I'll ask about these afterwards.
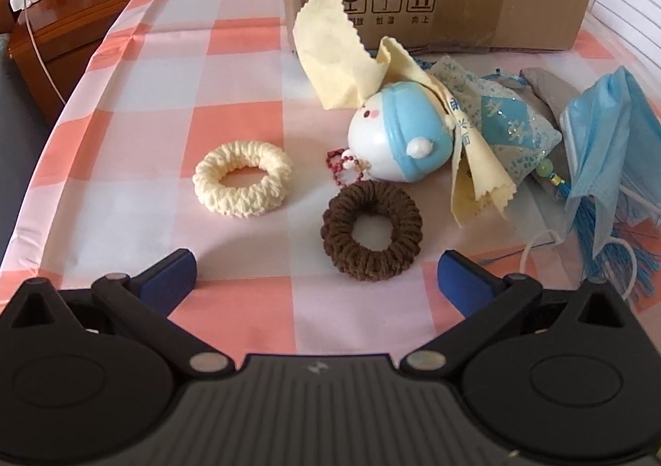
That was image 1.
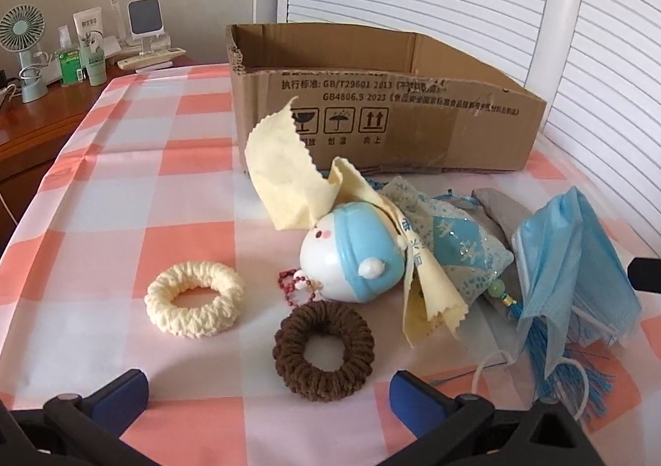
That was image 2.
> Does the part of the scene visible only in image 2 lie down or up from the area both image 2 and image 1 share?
up
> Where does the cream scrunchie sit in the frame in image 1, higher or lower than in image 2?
higher
